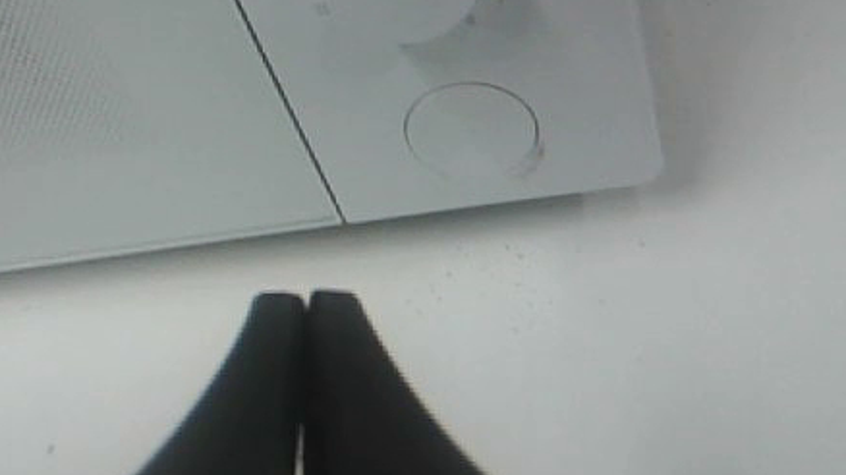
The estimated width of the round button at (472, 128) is 3.5 cm.
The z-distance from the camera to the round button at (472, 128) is 25.6 cm.
